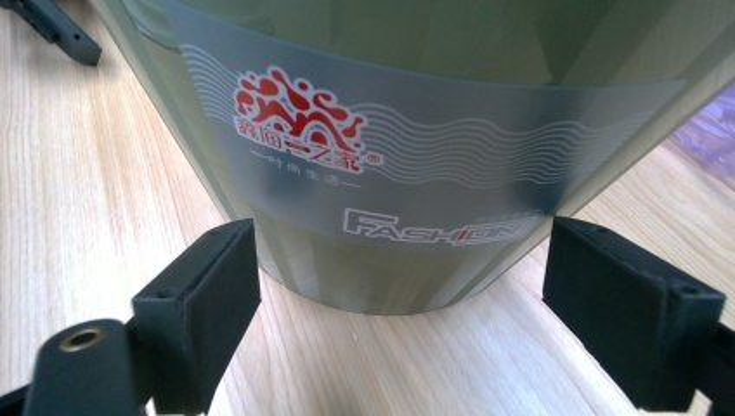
Checking: how far is pixel <585, 300> from pixel <52, 207> in centimetres? Answer in JSON. -> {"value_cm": 21.3}
What's the distance to pixel <318, 359> from the camera position in centimetres? Answer in JSON. -> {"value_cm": 14.3}
Give the pixel coordinates of the bin. Answer in JSON. -> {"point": [416, 130]}
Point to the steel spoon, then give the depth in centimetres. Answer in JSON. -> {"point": null, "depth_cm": null}
